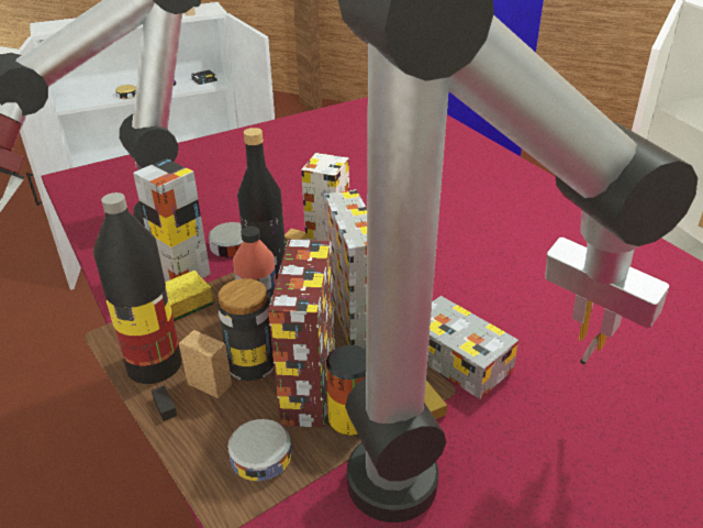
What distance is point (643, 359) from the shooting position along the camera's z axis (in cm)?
110.9

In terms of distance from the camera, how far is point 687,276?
50.68 inches

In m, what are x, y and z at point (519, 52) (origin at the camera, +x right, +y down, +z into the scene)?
(0.140, -0.176, 0.569)

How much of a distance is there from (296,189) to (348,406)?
2.625 ft

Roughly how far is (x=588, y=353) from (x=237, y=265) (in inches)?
21.73

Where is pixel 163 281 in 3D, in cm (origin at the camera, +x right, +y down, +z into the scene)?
(-27.9, 2.5, 100.9)

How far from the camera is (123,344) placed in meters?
1.035

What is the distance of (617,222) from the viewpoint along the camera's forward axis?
0.647 meters

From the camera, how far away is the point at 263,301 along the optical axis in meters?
1.006

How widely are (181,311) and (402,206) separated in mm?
679

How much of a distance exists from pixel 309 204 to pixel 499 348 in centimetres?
45.3

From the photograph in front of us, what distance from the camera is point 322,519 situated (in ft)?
2.880

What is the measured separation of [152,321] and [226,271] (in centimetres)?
32.0

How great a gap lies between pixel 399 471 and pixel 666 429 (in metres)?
0.434

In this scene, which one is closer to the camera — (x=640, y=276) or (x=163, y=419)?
(x=640, y=276)

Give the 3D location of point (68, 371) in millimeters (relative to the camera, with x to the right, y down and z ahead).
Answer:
(-1009, 382, 2433)

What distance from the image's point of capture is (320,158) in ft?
4.162

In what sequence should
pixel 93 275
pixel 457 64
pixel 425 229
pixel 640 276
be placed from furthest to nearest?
pixel 93 275
pixel 640 276
pixel 425 229
pixel 457 64

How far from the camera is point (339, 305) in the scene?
45.64 inches

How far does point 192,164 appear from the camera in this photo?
5.509 ft

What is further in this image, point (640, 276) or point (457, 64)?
point (640, 276)

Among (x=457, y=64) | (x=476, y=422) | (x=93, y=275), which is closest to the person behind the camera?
(x=457, y=64)
